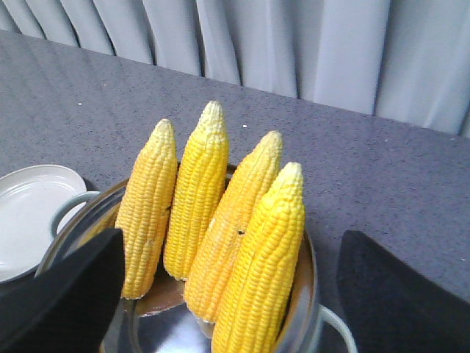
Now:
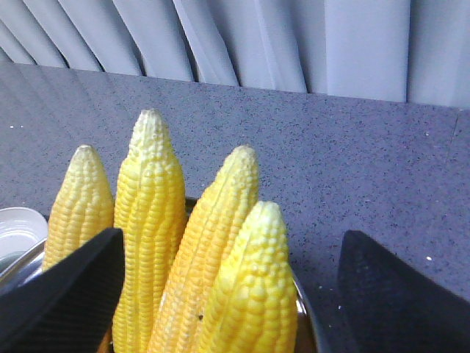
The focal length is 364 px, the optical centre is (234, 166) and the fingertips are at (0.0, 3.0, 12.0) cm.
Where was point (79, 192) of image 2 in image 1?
[160, 149]
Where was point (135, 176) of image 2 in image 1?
[202, 143]
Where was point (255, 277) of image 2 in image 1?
[285, 202]
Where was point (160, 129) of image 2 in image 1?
[221, 114]
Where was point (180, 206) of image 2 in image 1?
[225, 166]
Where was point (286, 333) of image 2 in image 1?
[298, 234]
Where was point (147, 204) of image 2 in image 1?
[208, 161]
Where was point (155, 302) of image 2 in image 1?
[202, 227]
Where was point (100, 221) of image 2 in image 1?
[171, 171]
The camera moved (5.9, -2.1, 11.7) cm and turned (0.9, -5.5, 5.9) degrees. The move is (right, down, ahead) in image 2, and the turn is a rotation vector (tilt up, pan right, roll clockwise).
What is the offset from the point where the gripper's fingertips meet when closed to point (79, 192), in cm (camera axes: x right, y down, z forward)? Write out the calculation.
Same point in image 1: (160, 149)
Lens distortion: small
Corrected for the turn = (160, 149) rotated by (-0.9, 5.5, -5.9) degrees = (195, 161)
Parallax in x = 195 - 79 = 116 px
Pixels from centre = 195 - 234 = -39 px
Depth = (focal length * move right - pixels from centre * move ahead) / parallax = (364 * 5.9 - (-39) * 11.7) / 116 = (2147.6 - (-456.3)) / 116 = 2603.9 / 116 = 22.4 cm
Right of the camera = (x - centre x) * depth / focal length = (79 - 234) * 22.4 / 364 = -9.5 cm
Down from the camera = (y - centre y) * depth / focal length = (192 - 166) * 22.4 / 364 = 1.6 cm
From the fingertips = (right, down, depth) - fingertips = (-9.5, 1.6, 22.4) - (0.0, 3.0, 12.0) = (-9.5, -1.4, 10.4) cm
Would closing now pinch that exact spot? no
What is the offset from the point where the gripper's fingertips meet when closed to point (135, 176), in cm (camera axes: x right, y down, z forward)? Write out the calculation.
Same point in image 1: (202, 143)
Lens distortion: small
Corrected for the turn = (202, 143) rotated by (-0.9, 5.5, -5.9) degrees = (235, 150)
Parallax in x = 235 - 135 = 100 px
Pixels from centre = 235 - 234 = 1 px
Depth = (focal length * move right - pixels from centre * move ahead) / parallax = (364 * 5.9 - 1 * 11.7) / 100 = (2147.6 - 11.7) / 100 = 2135.9 / 100 = 21.4 cm
Right of the camera = (x - centre x) * depth / focal length = (135 - 234) * 21.4 / 364 = -5.8 cm
Down from the camera = (y - centre y) * depth / focal length = (176 - 166) * 21.4 / 364 = 0.6 cm
From the fingertips = (right, down, depth) - fingertips = (-5.8, 0.6, 21.4) - (0.0, 3.0, 12.0) = (-5.8, -2.4, 9.4) cm
Would closing now pinch that exact spot? no
